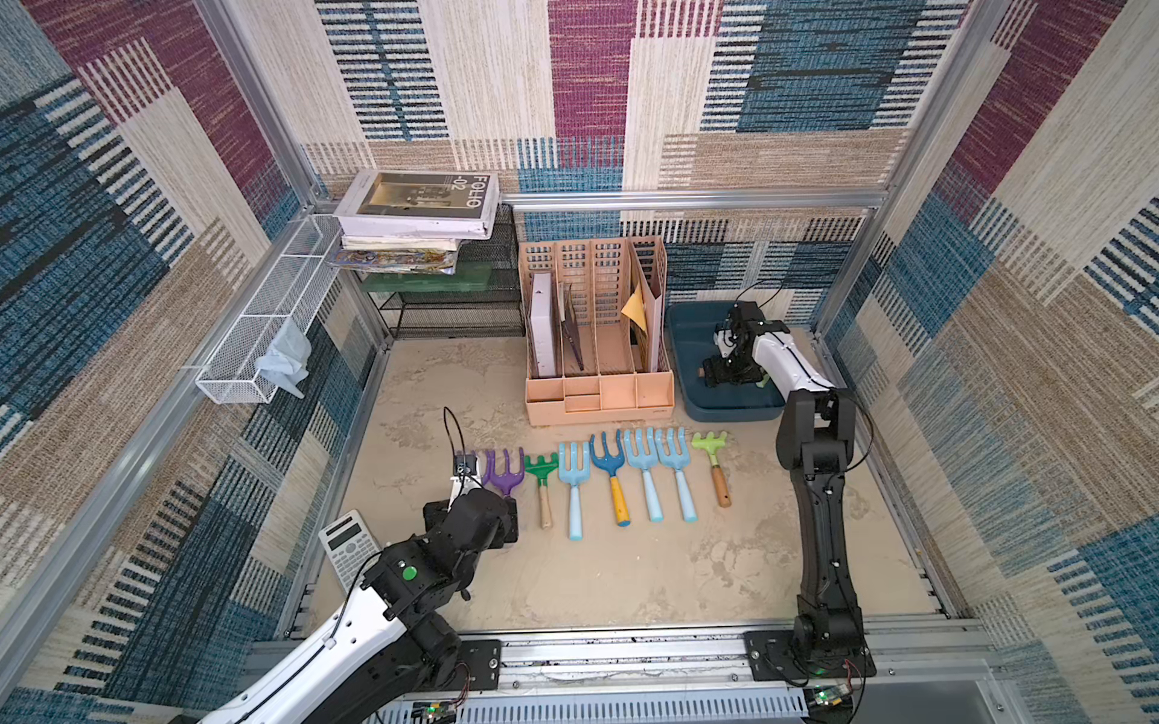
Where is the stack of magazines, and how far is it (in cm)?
(395, 254), 83.9 cm
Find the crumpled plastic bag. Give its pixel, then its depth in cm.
(284, 364), 67.2 cm
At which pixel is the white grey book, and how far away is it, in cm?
(542, 311), 98.4 cm
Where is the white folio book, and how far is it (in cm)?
(423, 204), 84.6 cm
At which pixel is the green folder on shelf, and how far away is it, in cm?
(465, 277), 103.2 cm
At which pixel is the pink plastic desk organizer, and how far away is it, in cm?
(586, 318), 122.3 cm
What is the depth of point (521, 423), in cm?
105.5
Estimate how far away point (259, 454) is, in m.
0.802
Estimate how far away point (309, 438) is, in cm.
94.7
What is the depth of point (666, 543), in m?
0.883
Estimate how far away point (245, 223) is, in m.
0.780
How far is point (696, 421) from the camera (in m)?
1.030
